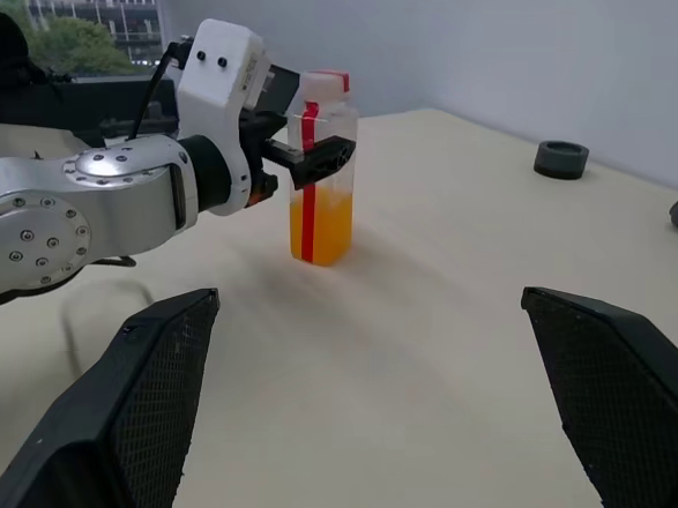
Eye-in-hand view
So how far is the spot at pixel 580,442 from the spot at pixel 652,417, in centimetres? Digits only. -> 2
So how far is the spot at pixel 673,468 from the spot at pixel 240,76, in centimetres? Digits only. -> 27
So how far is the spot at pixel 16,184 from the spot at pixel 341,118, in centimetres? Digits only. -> 23
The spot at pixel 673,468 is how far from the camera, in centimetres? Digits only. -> 6
